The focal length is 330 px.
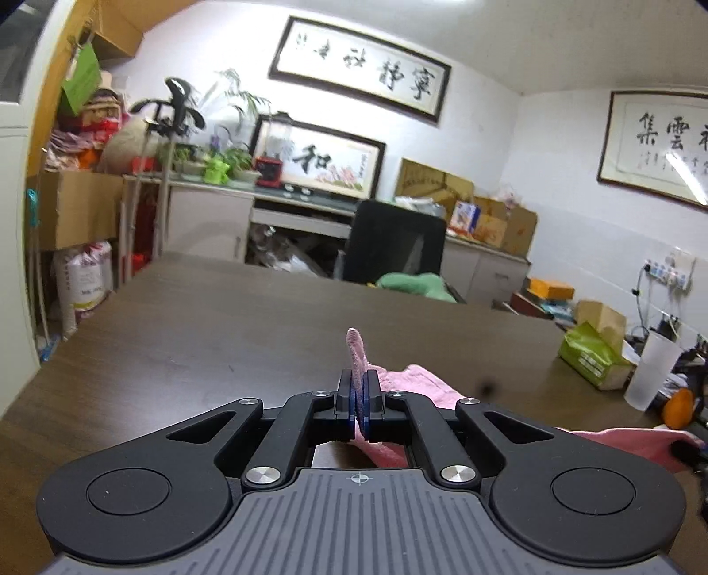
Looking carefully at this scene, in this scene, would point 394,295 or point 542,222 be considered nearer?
point 394,295

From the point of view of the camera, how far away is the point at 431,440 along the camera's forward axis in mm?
72

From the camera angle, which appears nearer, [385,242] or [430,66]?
[385,242]

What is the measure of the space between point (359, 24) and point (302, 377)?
2.298 m

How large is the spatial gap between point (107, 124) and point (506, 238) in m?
2.475

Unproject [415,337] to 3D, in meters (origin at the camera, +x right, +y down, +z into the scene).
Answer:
(0.079, 0.057, 0.480)

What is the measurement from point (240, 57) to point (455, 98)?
1478 millimetres

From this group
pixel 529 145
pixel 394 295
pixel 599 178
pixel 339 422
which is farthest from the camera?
pixel 529 145

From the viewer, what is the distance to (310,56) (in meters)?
1.650

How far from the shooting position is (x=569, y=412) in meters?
0.368

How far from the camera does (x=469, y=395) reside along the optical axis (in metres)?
0.362

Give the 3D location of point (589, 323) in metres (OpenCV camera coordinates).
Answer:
(0.438, 0.049, 0.525)

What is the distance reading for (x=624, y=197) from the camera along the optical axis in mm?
1220

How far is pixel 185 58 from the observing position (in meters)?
1.445

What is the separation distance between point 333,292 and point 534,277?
1.697 meters

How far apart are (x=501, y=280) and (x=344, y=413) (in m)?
1.946

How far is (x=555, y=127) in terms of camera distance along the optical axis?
1.700 meters

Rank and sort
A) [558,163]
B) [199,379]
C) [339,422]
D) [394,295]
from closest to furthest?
[339,422] < [199,379] < [394,295] < [558,163]

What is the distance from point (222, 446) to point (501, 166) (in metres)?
2.608

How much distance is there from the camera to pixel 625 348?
0.559 meters

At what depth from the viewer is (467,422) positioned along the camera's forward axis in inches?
3.27

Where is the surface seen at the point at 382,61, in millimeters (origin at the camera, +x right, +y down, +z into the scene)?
(135, -1558, 1756)
